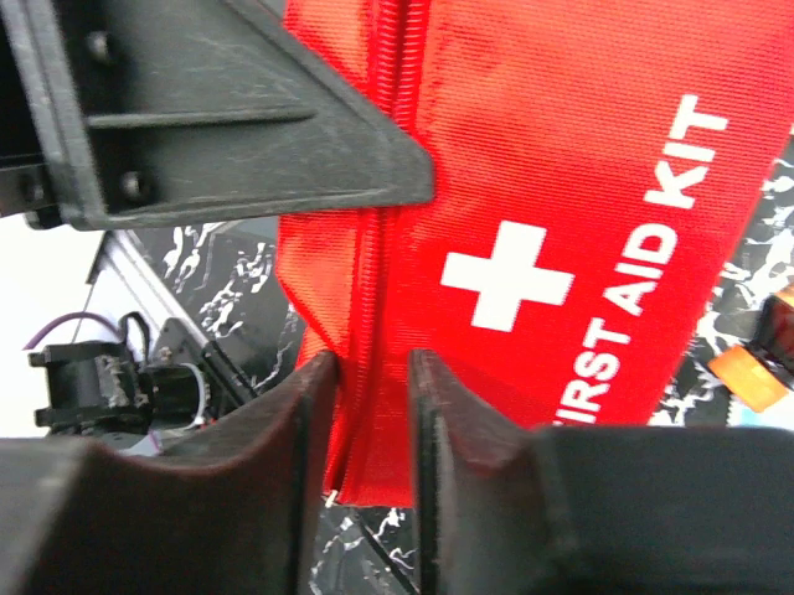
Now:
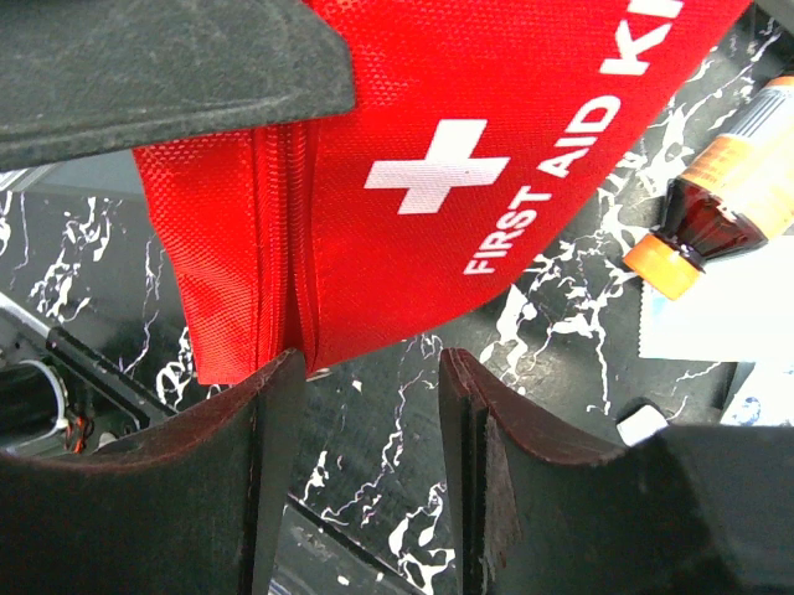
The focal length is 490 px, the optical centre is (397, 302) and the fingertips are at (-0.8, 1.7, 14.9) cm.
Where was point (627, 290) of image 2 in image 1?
[716, 395]
